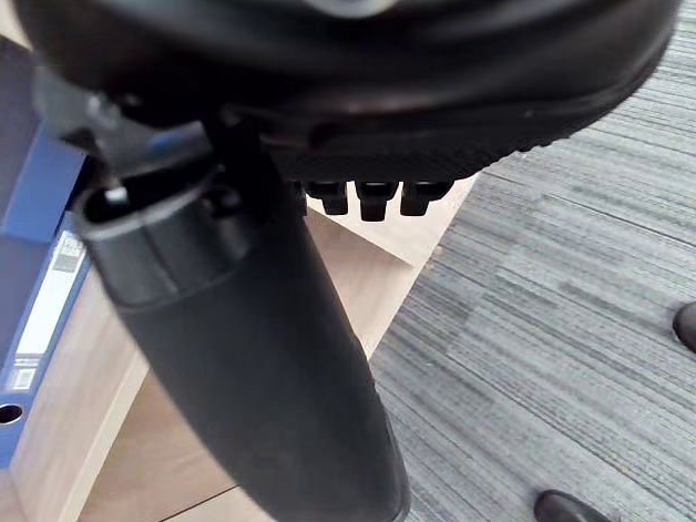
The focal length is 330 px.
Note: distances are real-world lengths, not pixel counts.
As the crow flies, the spot at 21,181 to the spot at 459,201 is 22.8 inches.
The estimated depth of the spot at 423,473 from the camera is 22.4 inches.
The distance between the lens and the spot at 677,446 is 16.2 inches.
